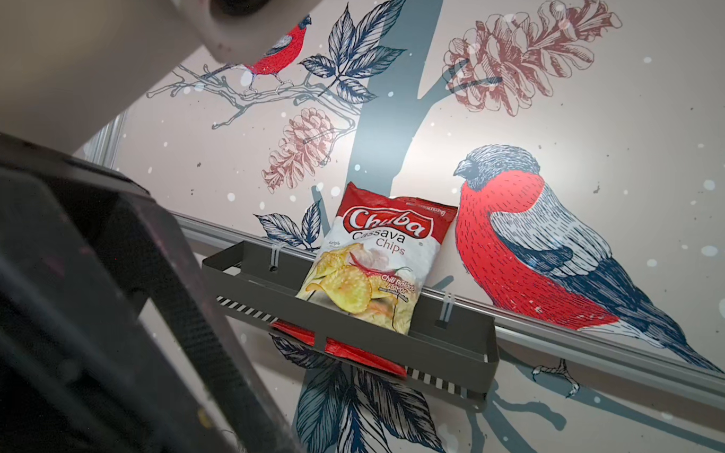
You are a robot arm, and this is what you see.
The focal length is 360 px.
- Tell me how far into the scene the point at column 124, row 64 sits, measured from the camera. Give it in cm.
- Looks like 7.7cm.
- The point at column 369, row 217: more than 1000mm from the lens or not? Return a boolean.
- False
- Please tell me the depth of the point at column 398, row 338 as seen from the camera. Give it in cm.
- Its depth is about 42.3cm.
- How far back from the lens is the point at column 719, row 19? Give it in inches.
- Around 22.2in.
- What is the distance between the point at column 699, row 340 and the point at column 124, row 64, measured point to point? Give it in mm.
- Best guess: 684mm.
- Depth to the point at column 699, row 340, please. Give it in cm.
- It's about 52.8cm away.
